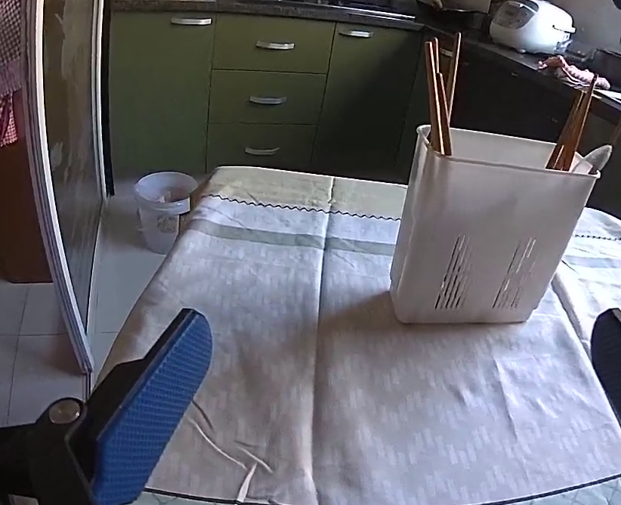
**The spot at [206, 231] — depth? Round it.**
47 cm

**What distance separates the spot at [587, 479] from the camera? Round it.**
26 cm

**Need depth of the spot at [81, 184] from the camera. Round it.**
125 cm

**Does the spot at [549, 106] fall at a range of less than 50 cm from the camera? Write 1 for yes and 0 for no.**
0

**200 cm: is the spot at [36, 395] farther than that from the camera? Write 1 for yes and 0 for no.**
0

